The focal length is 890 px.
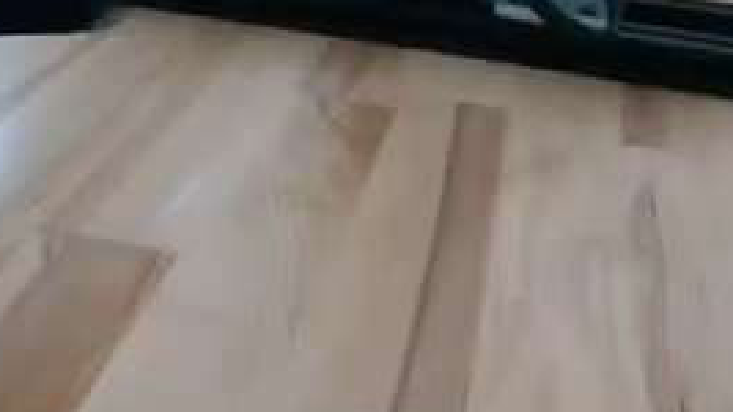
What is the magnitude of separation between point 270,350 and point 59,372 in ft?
0.175

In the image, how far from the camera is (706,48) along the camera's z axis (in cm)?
41.3

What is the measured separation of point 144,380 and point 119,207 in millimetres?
85

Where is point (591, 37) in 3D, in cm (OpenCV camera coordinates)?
(9.9, -7.3, 41.4)

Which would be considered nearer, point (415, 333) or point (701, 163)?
point (415, 333)

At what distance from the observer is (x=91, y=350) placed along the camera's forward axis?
22.0 centimetres

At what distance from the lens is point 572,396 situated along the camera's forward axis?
224 millimetres

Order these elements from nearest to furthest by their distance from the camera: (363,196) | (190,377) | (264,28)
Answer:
(190,377) → (363,196) → (264,28)

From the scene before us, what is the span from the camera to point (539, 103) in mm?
387

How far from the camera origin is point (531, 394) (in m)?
0.223

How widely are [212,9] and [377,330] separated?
247mm

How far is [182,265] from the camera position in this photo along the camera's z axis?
25.8 centimetres

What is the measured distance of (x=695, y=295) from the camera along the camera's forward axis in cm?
27.2

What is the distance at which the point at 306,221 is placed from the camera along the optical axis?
28.7cm

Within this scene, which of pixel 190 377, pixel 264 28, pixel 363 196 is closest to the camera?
pixel 190 377

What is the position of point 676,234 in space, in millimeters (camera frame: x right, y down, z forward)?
(102, 10, 303)

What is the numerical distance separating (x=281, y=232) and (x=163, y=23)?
191 millimetres

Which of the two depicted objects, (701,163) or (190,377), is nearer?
(190,377)

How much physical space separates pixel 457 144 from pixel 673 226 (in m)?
0.085

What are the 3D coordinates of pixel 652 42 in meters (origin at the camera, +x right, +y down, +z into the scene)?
(0.124, -0.070, 0.410)

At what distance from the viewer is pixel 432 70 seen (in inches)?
16.16

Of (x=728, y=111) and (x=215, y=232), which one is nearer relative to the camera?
(x=215, y=232)

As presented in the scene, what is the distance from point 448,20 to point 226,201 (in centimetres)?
17.3
